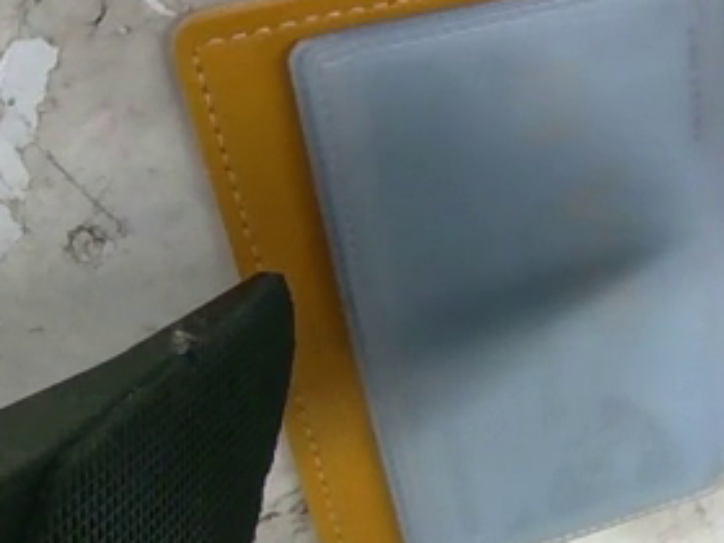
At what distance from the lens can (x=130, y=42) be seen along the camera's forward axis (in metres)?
0.147

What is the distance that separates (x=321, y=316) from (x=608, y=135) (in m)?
0.049

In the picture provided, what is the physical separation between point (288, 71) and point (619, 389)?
0.240 ft

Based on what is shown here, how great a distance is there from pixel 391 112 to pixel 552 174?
25 mm

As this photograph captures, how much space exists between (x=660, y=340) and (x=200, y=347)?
0.270 feet

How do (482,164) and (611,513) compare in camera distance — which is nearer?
(482,164)

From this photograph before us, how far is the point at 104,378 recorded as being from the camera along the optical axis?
111mm

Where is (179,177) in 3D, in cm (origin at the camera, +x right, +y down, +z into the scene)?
(-2.4, -1.3, 15.8)

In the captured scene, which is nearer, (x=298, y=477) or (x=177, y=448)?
(x=177, y=448)

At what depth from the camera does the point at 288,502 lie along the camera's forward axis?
0.189 m

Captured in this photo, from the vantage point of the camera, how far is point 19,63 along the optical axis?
0.147 m

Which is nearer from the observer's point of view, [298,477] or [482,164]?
[482,164]

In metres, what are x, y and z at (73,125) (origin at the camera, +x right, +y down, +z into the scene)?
(-0.036, -0.019, 0.152)

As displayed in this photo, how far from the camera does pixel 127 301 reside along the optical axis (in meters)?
0.166

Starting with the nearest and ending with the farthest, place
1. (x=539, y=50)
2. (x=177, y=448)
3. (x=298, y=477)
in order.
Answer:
(x=177, y=448)
(x=539, y=50)
(x=298, y=477)

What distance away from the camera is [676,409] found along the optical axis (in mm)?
180

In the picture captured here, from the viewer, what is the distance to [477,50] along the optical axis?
0.143m

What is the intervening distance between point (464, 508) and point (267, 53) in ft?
0.270

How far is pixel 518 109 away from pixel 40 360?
0.247 feet

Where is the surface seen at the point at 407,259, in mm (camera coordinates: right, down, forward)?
(7, -2, 157)

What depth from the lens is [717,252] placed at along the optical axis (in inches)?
6.54

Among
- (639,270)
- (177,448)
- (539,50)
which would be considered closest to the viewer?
(177,448)

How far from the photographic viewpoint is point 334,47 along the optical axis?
0.143 m
